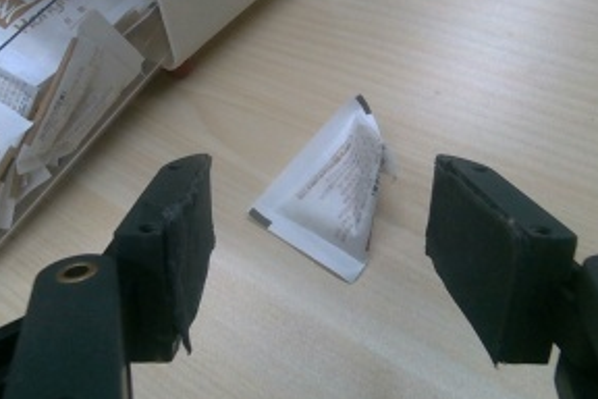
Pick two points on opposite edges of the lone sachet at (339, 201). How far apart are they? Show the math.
Physical size ≈ 5.1 cm
Edge pixels: (297, 249), (386, 148)
Size in the image = sqrt((386 - 297)^2 + (249 - 148)^2) = 135 px
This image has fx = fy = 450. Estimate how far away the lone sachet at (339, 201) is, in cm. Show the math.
Distance = focal length * physical size / size in the image = 450 * 5.1 / 135 = 17.0 cm
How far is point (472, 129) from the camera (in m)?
0.21
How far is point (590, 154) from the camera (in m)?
0.19
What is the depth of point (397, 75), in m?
0.23
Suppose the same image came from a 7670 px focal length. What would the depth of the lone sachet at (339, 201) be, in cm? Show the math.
Distance = focal length * physical size / size in the image = 7670 * 5.1 / 135 = 289.8 cm
